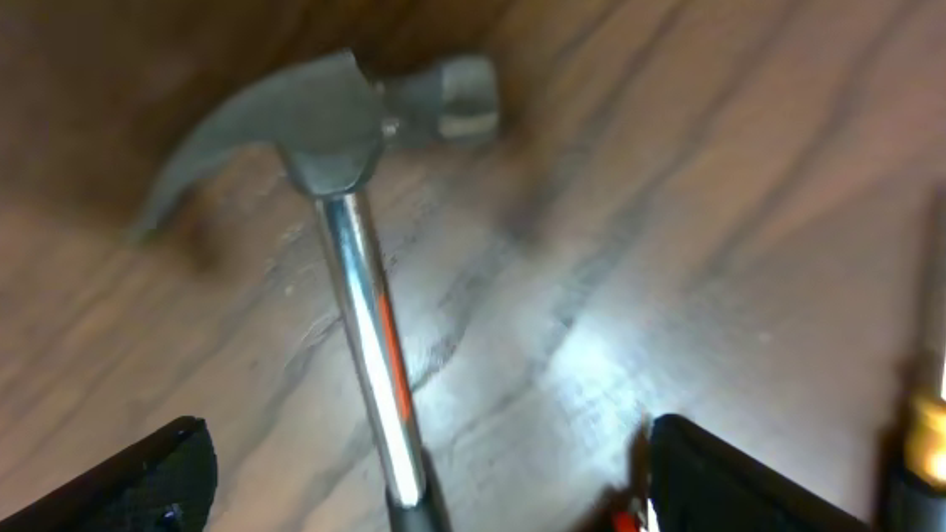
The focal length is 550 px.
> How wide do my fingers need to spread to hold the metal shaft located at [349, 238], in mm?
11 mm.
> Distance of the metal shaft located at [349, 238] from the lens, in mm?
108 mm.
